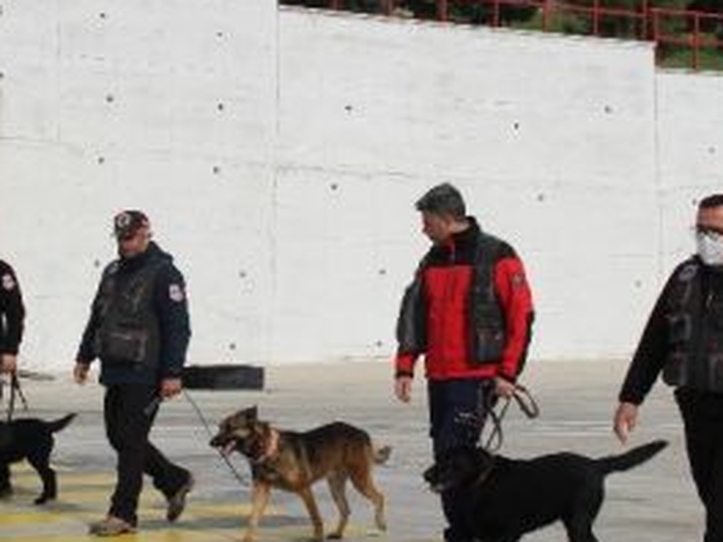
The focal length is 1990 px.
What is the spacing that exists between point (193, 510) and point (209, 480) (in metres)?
2.03

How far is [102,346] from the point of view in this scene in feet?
39.6

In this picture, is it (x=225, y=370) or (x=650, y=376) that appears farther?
(x=225, y=370)

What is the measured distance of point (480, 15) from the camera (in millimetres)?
73681

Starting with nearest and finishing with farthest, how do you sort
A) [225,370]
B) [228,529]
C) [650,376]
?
[650,376]
[228,529]
[225,370]

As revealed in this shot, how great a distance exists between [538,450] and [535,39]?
2212cm

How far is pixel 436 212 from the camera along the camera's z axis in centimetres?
1043

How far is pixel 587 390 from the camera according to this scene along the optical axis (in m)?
30.8

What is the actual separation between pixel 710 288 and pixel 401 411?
15.4 metres

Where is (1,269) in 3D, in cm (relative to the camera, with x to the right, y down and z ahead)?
(-249, -1, 1363)

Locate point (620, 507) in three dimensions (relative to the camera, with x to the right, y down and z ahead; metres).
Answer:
(1.86, 1.71, 14.52)

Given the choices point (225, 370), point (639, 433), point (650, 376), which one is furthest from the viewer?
point (225, 370)

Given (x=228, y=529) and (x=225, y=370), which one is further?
(x=225, y=370)

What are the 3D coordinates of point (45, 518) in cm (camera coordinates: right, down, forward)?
(-210, 165, 1309)

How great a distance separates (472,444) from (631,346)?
31723 mm

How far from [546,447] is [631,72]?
23314 millimetres

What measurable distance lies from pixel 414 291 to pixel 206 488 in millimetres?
5095

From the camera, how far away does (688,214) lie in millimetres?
42442

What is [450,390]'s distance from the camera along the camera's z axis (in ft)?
34.3

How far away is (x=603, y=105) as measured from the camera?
41.4 metres

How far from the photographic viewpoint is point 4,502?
13.9 m

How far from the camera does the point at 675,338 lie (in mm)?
9015

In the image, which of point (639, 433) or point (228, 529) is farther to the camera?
point (639, 433)
